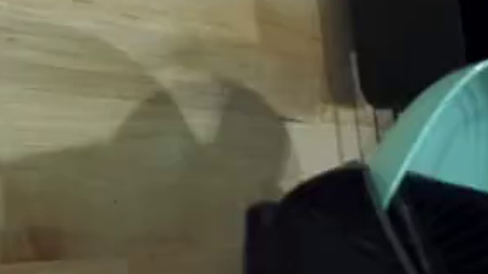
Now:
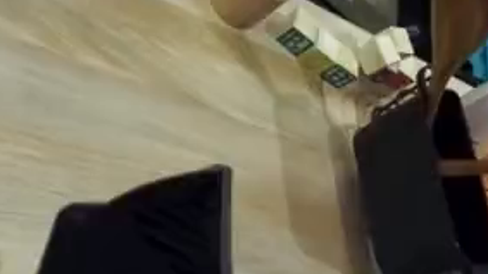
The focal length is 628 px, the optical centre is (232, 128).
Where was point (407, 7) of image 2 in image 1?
out of view
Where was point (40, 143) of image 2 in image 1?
out of view
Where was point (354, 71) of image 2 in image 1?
out of view
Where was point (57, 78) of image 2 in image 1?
out of view
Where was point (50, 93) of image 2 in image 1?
out of view
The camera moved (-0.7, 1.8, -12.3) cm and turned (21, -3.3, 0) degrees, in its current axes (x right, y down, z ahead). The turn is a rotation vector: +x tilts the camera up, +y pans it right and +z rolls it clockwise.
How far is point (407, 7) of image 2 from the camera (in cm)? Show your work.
In image 1: out of view, so can't triangulate
Estimated depth ~ 256.6 cm
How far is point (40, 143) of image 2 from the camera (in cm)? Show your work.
In image 1: out of view, so can't triangulate
Estimated depth ~ 44.5 cm
